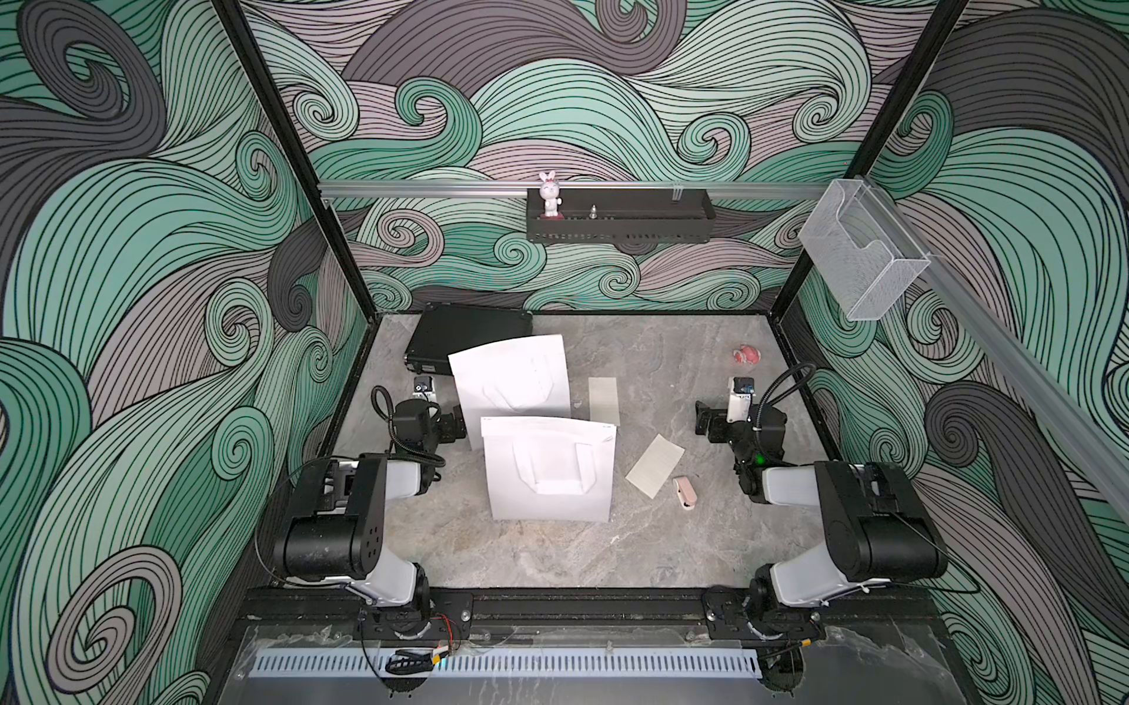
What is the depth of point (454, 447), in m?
0.958
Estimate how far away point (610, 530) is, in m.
0.850
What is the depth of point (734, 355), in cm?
112.1
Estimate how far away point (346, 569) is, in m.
0.448
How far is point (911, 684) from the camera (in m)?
0.696
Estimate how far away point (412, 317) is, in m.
1.232
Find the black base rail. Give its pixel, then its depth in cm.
(876, 614), 75.6 cm
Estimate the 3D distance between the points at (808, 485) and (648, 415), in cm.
46.2
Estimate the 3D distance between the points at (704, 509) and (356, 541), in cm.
67.8
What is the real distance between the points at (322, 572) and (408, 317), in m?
0.871
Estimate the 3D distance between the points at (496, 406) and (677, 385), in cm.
47.9
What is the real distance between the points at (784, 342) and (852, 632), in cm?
73.3
